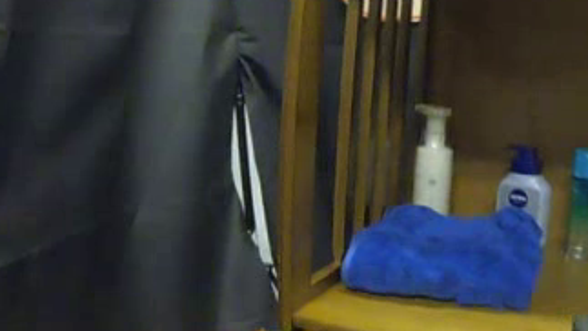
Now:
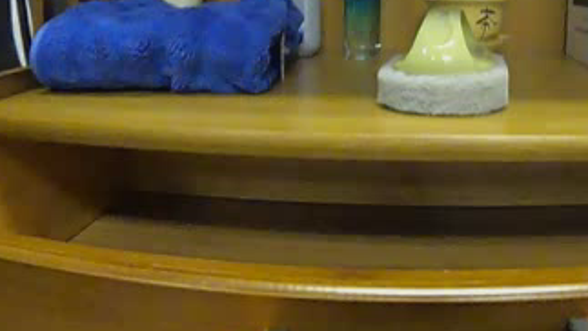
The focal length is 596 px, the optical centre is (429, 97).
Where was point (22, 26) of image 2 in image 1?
[239, 156]
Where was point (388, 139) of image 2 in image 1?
out of view
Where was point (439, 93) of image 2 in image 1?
out of view
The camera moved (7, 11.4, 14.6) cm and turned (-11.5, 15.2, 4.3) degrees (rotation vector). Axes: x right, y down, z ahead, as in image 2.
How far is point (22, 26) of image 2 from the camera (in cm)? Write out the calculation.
Match in image 1: (239, 156)
Lens distortion: too large to triangulate
Estimated depth ≈ 98.9 cm
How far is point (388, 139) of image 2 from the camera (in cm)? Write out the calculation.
Match in image 1: out of view, so can't triangulate
Estimated depth ≈ 29.4 cm
